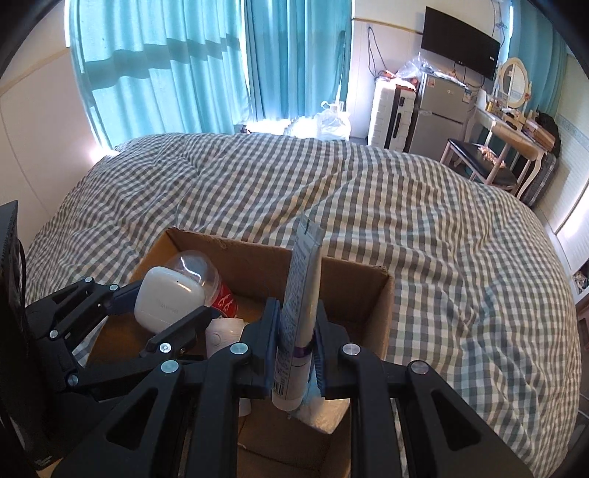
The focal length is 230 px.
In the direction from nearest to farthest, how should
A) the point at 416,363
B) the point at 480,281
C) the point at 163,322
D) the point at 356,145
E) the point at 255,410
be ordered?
the point at 416,363
the point at 163,322
the point at 255,410
the point at 480,281
the point at 356,145

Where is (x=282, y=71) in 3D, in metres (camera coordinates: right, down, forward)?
(-0.106, -1.586, 1.596)

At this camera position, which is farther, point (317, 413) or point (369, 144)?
point (369, 144)

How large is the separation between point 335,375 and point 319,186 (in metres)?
0.33

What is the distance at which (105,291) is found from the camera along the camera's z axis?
0.12 meters

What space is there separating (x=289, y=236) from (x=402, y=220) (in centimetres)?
17.1

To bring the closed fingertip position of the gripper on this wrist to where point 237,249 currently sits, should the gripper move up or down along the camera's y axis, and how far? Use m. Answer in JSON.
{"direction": "up", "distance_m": 0.035}

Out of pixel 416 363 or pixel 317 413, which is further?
pixel 317 413

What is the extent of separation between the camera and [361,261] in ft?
0.91

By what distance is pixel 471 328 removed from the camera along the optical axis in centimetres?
20.5

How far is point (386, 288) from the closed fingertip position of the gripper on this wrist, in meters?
0.07

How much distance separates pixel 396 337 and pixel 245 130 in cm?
201.9

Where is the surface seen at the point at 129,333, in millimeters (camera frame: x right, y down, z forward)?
(-159, 84, 165)

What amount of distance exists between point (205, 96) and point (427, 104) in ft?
5.05

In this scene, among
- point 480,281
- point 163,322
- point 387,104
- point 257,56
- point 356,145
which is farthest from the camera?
point 257,56

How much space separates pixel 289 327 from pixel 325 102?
5.550 feet

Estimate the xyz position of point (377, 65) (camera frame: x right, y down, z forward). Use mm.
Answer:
(683, -1493, 1325)

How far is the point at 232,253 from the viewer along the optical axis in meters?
0.19

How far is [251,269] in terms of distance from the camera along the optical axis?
0.20m

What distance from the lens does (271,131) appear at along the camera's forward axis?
6.003ft

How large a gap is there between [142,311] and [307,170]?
345 mm

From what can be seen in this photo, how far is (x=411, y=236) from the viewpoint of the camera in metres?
0.29

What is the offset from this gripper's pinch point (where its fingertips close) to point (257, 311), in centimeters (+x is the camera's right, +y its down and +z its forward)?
(-4.3, 3.6, 12.0)

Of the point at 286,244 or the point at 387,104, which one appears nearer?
the point at 286,244

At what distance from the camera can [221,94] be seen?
4.371 feet

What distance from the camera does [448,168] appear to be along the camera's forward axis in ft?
1.25

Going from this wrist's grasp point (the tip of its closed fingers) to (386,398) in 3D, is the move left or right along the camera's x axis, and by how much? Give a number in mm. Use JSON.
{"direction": "right", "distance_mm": 25}
